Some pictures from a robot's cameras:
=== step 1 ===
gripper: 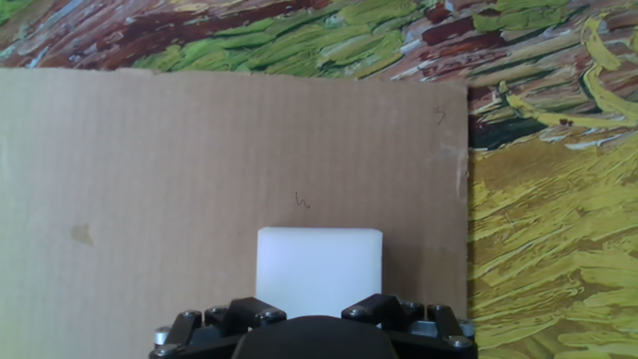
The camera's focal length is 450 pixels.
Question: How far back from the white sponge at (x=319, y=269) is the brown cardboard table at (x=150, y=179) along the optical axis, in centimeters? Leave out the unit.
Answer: 3.8

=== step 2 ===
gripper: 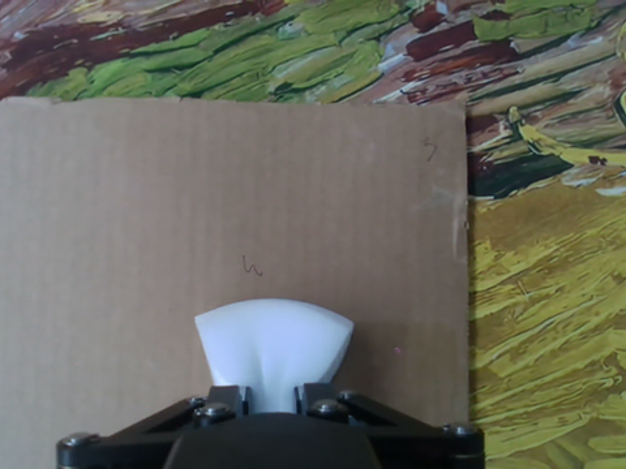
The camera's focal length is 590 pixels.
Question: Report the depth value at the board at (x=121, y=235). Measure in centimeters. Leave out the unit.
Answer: 27.9

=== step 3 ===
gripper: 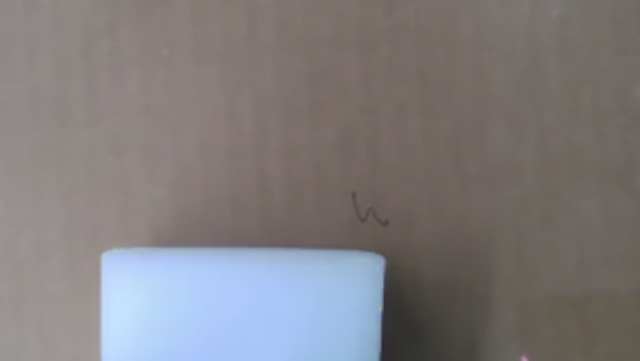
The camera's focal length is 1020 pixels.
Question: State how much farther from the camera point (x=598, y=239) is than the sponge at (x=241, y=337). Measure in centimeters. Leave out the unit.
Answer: 10.0

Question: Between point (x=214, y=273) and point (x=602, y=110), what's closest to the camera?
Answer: point (x=214, y=273)

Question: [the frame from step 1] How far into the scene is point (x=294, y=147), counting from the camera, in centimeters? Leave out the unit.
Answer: 28.6

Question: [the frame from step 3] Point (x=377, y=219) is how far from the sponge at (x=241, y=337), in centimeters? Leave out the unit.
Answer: 10.4

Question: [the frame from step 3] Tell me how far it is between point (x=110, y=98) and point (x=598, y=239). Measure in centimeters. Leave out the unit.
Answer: 14.2

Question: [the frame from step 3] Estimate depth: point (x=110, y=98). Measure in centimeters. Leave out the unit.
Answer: 28.6

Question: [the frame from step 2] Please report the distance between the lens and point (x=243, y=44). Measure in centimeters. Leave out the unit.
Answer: 29.0

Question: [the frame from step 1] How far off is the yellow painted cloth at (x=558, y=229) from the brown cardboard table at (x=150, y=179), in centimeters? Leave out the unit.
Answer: 26.0

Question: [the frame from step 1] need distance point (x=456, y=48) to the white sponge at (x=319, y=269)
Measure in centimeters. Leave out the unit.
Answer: 16.8

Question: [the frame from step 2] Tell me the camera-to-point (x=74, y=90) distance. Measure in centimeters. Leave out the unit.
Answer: 28.4

